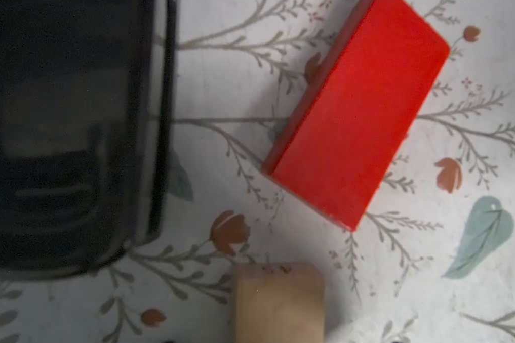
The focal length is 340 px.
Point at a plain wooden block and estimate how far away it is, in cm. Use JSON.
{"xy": [279, 291], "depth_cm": 8.9}
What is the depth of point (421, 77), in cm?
9.8
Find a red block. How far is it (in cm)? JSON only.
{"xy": [350, 121], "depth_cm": 9.2}
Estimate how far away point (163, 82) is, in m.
0.093
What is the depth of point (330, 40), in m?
0.106
